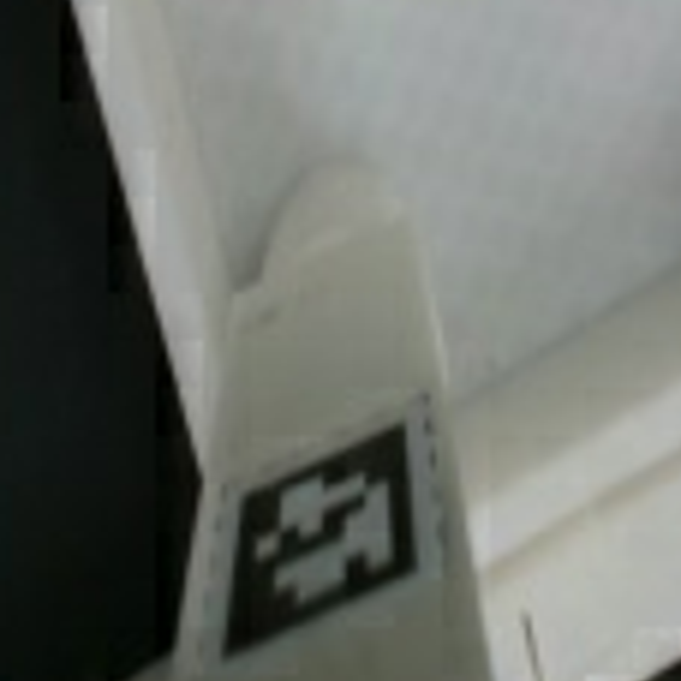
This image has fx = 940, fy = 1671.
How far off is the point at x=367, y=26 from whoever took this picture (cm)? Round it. It's about 17 centimeters away.
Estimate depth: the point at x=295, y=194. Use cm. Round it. Roughly 18 centimeters.
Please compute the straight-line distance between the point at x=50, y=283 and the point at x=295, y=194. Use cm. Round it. Around 5 centimeters, point to point.
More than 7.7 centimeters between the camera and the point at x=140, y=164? yes
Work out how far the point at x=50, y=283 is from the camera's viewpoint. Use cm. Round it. Around 18 centimeters.
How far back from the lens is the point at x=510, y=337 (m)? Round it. It's roughly 0.18 meters from the lens.
